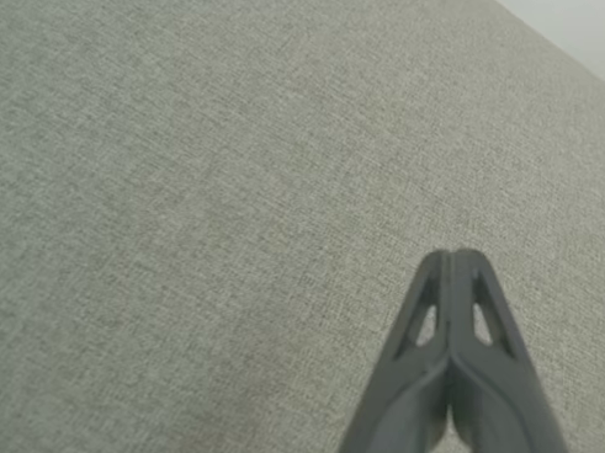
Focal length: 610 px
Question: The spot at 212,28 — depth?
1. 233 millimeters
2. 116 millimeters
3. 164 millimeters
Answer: 1. 233 millimeters

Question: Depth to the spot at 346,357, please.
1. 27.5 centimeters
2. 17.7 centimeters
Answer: 2. 17.7 centimeters

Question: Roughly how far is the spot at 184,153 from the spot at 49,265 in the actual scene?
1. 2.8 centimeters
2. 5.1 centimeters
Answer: 2. 5.1 centimeters

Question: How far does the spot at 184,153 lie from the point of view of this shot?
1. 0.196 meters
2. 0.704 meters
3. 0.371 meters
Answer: 1. 0.196 meters

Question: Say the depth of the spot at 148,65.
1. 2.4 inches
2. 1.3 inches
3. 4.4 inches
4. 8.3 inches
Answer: 4. 8.3 inches

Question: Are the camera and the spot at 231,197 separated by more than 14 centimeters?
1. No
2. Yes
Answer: 2. Yes

